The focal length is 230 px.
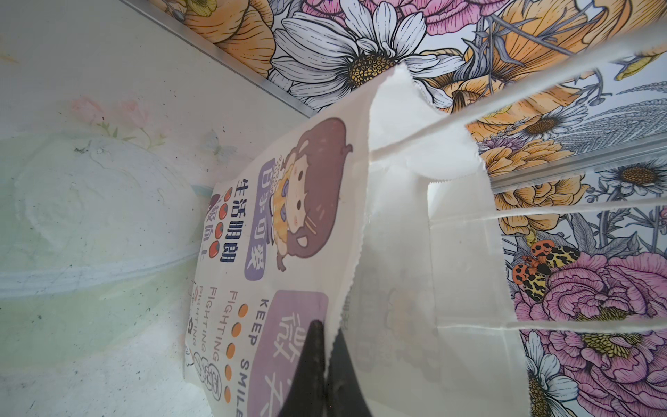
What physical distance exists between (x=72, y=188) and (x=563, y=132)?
0.845 m

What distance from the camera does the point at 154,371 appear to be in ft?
0.757

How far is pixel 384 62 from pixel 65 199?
1.420 feet

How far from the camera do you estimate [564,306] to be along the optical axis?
57.4cm

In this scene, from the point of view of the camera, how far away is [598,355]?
0.519 m

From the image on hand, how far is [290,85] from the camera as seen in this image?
1.437 ft

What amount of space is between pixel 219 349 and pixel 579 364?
0.804 metres

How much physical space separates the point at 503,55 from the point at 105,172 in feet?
1.810

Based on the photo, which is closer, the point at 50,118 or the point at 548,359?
the point at 50,118

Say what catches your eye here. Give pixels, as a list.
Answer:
- clear plastic dish (90,216)

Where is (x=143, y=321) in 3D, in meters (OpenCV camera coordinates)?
(-0.180, 0.112, 0.233)

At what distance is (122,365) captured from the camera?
0.712 feet

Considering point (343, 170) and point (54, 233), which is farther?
point (54, 233)

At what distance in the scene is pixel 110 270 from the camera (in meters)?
0.225

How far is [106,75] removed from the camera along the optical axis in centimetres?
25.5

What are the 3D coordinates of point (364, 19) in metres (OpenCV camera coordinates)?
(0.056, -0.236, 0.326)

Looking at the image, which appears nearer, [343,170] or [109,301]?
[343,170]

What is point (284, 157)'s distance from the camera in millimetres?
143
